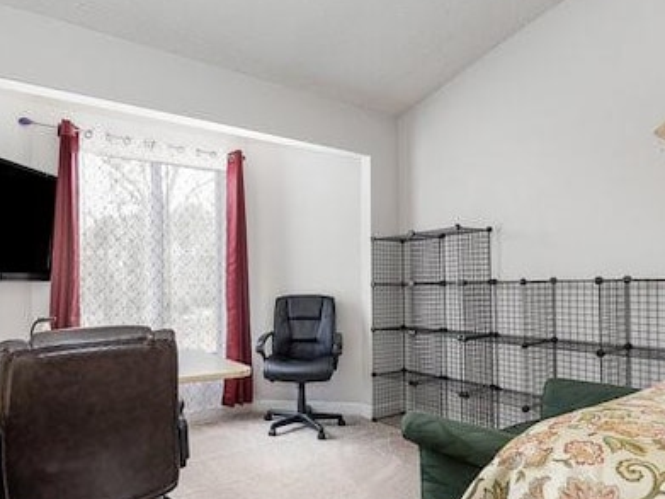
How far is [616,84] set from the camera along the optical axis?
3.20 metres

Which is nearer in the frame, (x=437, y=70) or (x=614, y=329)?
(x=614, y=329)

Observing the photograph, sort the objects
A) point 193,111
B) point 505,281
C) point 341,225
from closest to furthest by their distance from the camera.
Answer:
point 193,111, point 505,281, point 341,225

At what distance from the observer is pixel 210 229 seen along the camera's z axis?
404cm

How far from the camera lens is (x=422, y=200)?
4213 mm

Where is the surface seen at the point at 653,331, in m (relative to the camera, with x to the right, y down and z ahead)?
(1.79, 0.48, 3.04)

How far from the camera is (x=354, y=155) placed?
4139mm

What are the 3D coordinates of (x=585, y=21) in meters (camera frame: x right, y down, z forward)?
(1.51, -1.37, 3.35)

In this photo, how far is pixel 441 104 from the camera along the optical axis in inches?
162

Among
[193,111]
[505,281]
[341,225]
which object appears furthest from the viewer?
[341,225]

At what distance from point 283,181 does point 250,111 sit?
1132mm

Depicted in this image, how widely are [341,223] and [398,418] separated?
173 centimetres

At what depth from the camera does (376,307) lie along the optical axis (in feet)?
13.5

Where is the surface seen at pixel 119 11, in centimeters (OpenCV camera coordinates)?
(-111, -123, 245)

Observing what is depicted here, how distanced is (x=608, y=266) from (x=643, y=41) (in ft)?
4.16

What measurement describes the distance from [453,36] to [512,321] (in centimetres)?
197

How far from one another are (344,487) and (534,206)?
7.28 ft

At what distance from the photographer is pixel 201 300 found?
12.9 ft

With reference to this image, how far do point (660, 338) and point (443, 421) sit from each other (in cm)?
184

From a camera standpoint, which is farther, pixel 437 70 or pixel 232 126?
pixel 437 70

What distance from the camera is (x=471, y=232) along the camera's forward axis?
3778 mm

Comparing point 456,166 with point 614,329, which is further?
point 456,166

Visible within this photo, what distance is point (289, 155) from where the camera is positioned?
4.40 metres
